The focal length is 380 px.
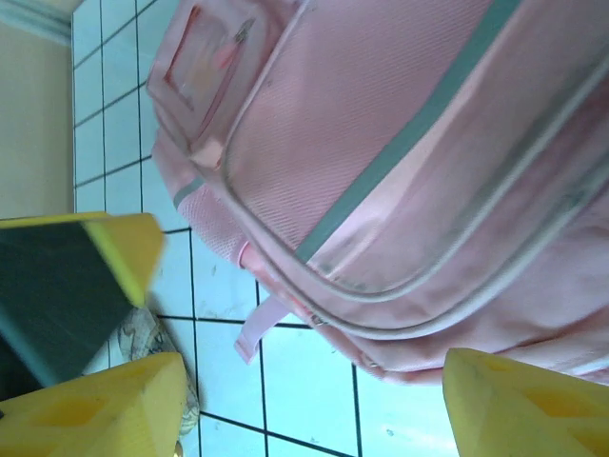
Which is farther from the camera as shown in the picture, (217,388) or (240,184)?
(217,388)

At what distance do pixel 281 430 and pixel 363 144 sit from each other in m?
0.269

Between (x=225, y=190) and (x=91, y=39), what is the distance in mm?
532

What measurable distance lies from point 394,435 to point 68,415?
10.00 inches

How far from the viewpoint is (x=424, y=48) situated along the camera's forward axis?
185 mm

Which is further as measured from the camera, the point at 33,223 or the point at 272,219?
the point at 272,219

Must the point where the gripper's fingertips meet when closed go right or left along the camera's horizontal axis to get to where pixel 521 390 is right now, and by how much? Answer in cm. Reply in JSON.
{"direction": "right", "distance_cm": 3.8}

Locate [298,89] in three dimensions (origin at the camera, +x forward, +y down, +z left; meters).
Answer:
(0.206, -0.079, 0.003)

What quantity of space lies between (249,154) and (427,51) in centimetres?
10.9

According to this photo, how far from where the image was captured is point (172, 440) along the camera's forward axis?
0.286 feet

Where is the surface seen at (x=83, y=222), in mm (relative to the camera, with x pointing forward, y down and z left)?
(119, -3, 70)

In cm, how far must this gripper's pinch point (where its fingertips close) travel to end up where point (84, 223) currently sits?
8.5

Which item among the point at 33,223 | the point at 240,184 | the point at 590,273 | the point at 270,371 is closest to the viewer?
the point at 33,223

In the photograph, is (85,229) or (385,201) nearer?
(85,229)

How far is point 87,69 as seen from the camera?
594mm

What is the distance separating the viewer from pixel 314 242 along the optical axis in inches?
7.81

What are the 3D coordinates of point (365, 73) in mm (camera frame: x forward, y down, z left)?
(197, -84, -33)

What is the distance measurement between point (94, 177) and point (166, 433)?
1.901 feet

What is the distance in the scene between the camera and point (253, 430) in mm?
356

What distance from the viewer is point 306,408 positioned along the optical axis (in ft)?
1.045

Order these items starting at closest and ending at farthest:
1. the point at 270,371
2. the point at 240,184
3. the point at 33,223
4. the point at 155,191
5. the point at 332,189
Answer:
the point at 33,223 → the point at 332,189 → the point at 240,184 → the point at 270,371 → the point at 155,191

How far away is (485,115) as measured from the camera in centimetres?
16.9

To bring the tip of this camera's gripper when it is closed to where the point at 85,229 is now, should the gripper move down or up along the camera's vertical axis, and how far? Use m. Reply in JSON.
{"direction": "up", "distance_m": 0.035}

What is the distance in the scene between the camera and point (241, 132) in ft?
0.741

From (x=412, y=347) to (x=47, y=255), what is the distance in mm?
159

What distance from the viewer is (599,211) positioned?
6.01 inches

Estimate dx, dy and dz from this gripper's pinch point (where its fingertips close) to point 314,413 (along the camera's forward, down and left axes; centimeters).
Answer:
(22.1, 11.7, -0.7)
